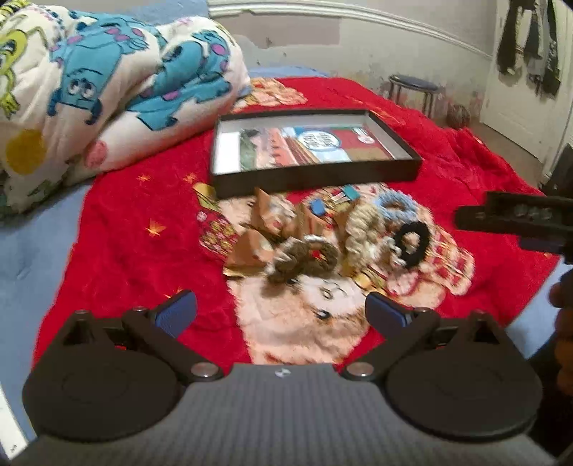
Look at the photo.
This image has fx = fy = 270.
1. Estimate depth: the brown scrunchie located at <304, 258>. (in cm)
The brown scrunchie located at <304, 258> lies at roughly 25.0 centimeters from the camera.
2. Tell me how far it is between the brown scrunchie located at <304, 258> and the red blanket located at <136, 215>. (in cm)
A straight line from the brown scrunchie located at <304, 258> to the red blanket located at <136, 215> would be 22.9 centimeters long.
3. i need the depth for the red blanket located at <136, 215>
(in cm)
The camera sees the red blanket located at <136, 215> at a depth of 31.7 centimeters.
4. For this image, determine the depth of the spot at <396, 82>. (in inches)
The spot at <396, 82> lies at roughly 46.0 inches from the camera.
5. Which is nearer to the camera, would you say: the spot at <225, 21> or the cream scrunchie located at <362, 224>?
In this photo, of the spot at <225, 21> and the cream scrunchie located at <362, 224>, the one closer to the camera is the cream scrunchie located at <362, 224>.
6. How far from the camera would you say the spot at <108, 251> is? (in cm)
The range from the camera to the spot at <108, 251> is 27.0 centimeters.
